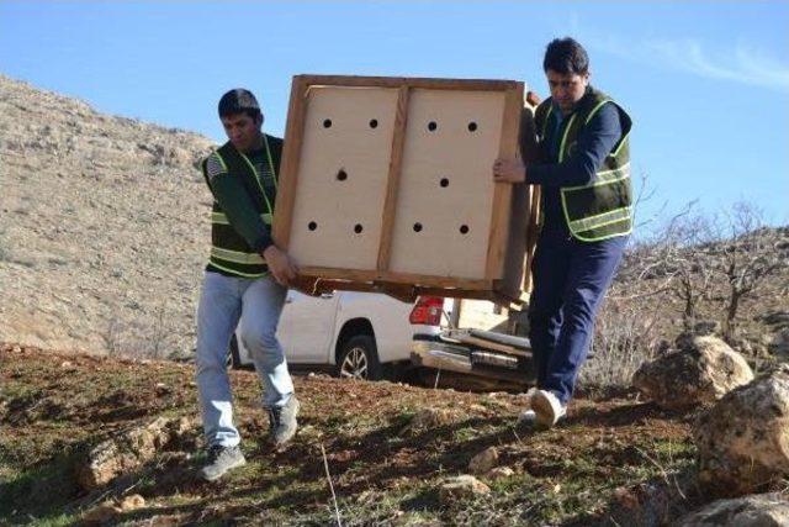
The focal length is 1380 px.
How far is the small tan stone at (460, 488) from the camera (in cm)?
594.9
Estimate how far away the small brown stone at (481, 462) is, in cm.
633.6
